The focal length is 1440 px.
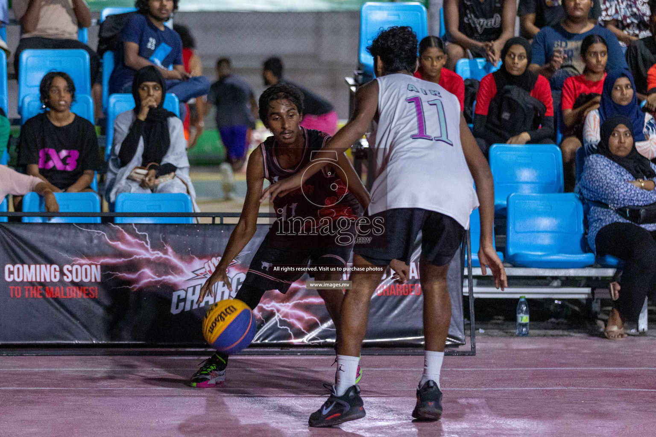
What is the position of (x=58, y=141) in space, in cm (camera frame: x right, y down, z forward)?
(-252, -72, 1340)

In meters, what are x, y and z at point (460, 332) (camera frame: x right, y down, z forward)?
(0.98, 0.85, 10.67)

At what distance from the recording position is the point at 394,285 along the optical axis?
423 inches

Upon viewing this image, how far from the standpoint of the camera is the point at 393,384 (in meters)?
8.80

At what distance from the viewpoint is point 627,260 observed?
12.0 m

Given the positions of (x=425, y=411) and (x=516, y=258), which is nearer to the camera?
(x=425, y=411)

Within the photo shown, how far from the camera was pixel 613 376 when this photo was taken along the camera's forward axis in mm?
9211

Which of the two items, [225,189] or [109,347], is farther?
[225,189]

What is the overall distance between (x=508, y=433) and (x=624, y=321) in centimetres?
542

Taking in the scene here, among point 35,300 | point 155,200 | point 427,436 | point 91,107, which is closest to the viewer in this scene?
point 427,436

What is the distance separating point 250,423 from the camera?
7.05 meters

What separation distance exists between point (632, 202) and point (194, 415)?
6184mm

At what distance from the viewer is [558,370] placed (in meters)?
9.54

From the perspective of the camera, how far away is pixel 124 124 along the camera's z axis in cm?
1354

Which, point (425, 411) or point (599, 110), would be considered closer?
point (425, 411)

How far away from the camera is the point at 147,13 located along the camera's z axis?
51.8 ft

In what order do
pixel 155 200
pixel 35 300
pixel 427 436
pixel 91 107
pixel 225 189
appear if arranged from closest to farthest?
pixel 427 436 → pixel 35 300 → pixel 155 200 → pixel 91 107 → pixel 225 189

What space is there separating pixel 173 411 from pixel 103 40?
956cm

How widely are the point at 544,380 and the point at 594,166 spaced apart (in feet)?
13.6

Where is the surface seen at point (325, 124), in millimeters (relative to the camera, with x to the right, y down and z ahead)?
(-47, -1572, 24078)

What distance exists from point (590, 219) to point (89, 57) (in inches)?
238

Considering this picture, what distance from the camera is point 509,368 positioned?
9680 mm

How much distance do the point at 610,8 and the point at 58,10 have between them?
21.6 feet
